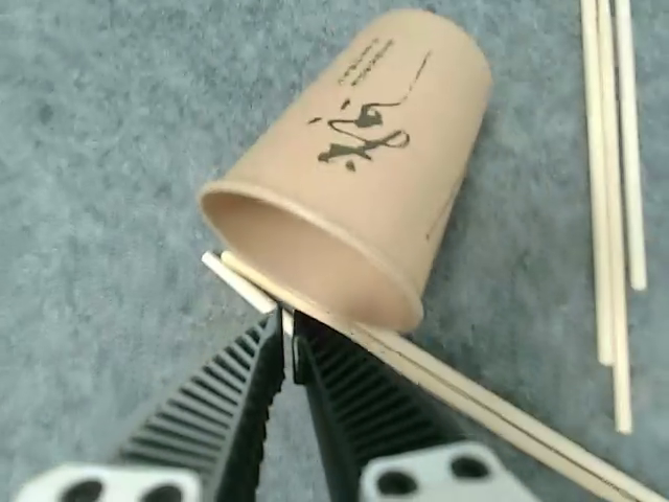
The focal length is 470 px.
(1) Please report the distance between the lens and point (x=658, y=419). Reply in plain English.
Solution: About 7 inches.
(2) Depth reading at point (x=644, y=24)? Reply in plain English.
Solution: It's roughly 8 inches from the lens.
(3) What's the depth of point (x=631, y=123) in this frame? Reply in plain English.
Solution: I'd say 8 inches.
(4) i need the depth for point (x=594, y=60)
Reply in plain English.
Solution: 8 inches.
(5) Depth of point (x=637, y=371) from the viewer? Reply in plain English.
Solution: Its depth is about 7 inches.
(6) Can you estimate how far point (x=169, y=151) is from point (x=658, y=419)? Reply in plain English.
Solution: Best guess: 9 inches.
